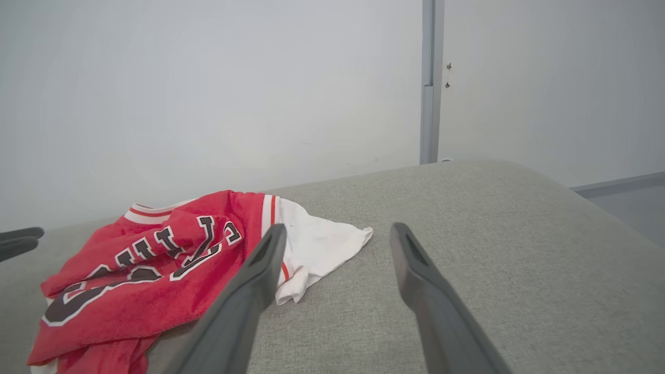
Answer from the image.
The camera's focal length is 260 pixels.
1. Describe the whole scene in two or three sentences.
A crumpled red and white jersey with black, white-edged lettering lies on a grey fabric-like surface. Two dark gripper fingers reach in from the bottom of the view, and another dark tip shows at the left edge. Behind the surface are pale walls with a grey vertical strip between them.
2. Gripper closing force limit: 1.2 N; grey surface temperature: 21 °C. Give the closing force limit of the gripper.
1.2 N
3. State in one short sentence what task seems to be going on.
A gripper seems to be about to handle or fold a piece of clothing.
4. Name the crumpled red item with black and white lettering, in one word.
Jersey
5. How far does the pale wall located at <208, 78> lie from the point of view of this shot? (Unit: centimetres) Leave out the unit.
47.3
